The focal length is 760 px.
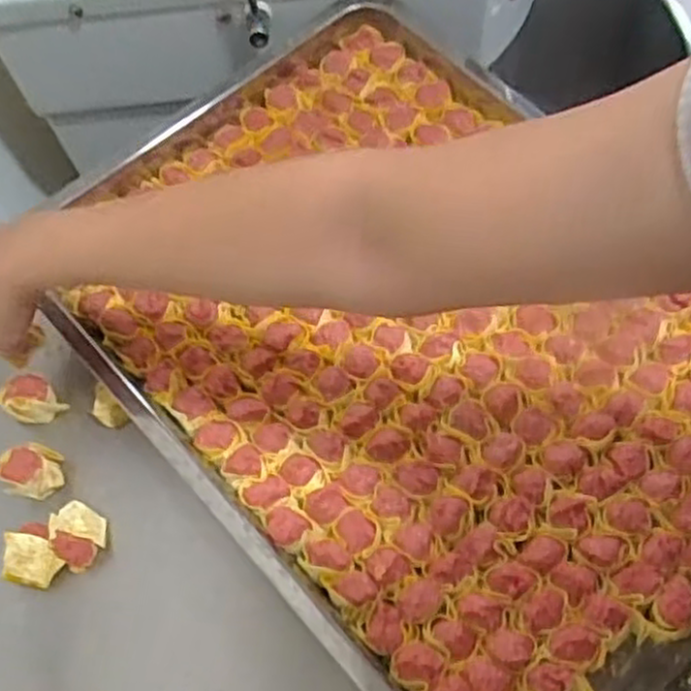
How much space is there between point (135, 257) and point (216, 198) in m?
0.059

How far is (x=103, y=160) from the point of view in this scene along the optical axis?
0.864 metres

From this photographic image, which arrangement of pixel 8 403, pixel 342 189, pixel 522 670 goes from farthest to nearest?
pixel 8 403, pixel 522 670, pixel 342 189

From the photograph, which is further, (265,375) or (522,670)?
(265,375)

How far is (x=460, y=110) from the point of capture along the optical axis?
65.1cm

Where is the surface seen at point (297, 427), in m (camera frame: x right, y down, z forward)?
(-0.033, 0.059, 0.533)

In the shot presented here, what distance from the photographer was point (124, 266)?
0.409 metres

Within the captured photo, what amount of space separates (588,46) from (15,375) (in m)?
0.921

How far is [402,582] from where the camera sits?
47.6cm

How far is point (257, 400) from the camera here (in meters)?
0.543

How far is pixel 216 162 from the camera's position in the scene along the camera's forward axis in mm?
656

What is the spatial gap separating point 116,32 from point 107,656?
0.534 meters

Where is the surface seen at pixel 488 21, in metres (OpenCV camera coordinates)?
(0.134, -0.293, 0.747)

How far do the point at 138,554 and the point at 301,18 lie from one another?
1.573 ft

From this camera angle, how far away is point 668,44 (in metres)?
1.115

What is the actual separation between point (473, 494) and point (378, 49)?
1.317ft

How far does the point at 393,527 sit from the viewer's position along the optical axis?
49.2cm

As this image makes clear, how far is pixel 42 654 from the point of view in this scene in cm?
50.2

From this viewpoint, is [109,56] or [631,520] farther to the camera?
[109,56]

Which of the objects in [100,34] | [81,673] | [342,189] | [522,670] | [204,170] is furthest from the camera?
[100,34]

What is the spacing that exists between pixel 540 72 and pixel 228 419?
0.846 m

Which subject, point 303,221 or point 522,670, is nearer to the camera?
point 303,221

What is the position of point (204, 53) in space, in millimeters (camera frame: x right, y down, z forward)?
(-128, -263, 753)
